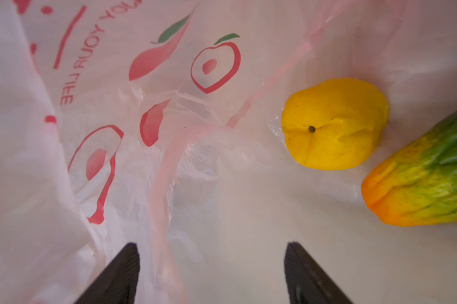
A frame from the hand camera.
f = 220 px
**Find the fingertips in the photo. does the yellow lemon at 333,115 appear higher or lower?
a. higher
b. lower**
a

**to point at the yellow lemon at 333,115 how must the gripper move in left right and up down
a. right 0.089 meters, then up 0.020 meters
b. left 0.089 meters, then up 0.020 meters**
a

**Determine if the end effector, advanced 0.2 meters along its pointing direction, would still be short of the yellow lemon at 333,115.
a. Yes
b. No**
b

